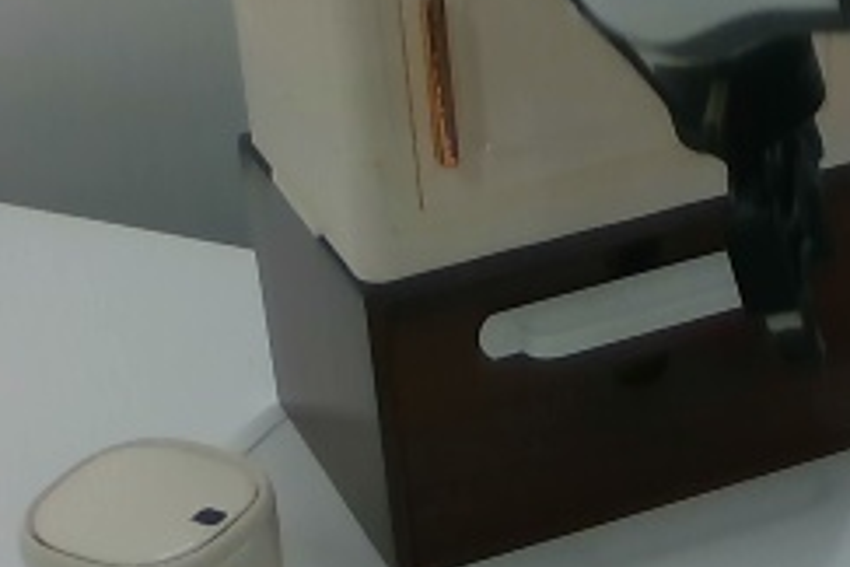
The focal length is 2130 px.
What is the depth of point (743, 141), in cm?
99.9
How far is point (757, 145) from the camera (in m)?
1.000
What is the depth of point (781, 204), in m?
1.020
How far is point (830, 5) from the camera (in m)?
0.785
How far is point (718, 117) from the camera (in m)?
0.995
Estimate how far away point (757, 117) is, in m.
0.991
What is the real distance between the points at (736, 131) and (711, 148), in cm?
1.7
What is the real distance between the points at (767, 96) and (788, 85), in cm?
1.2
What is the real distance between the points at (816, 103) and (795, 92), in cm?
1.7
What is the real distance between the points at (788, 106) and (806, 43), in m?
0.031
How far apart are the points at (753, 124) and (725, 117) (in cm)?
1.3
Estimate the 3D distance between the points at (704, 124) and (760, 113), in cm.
2.7
